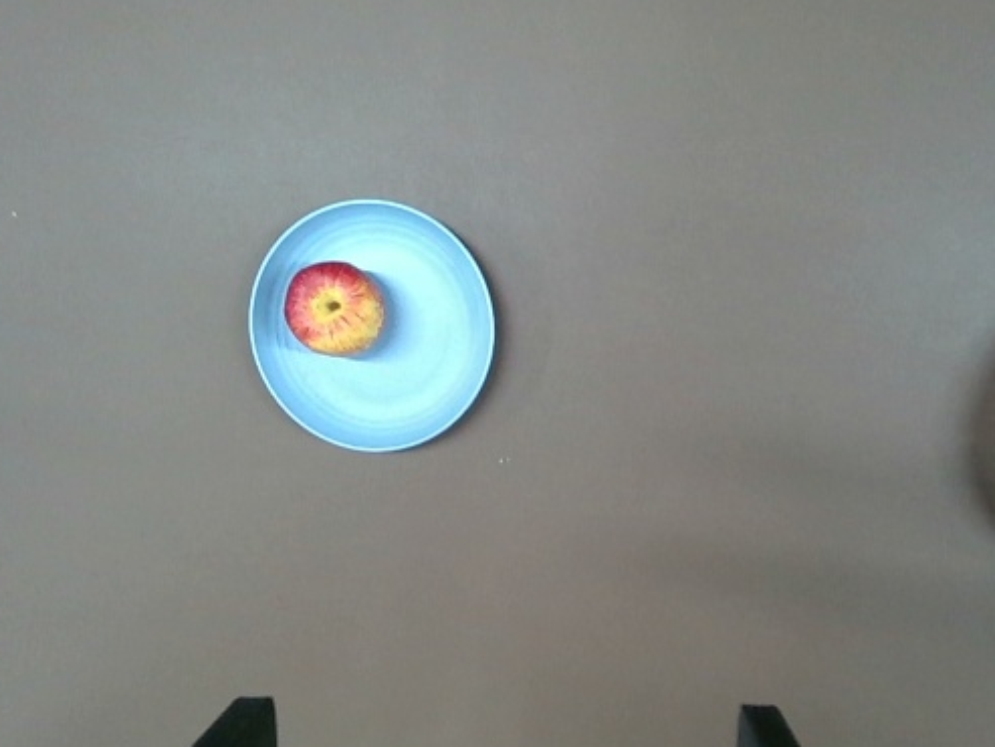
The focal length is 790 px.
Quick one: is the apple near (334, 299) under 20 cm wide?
Yep.
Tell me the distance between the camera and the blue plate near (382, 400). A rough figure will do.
65 cm.
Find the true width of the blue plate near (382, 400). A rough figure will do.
20 cm.
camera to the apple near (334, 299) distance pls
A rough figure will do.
58 cm.
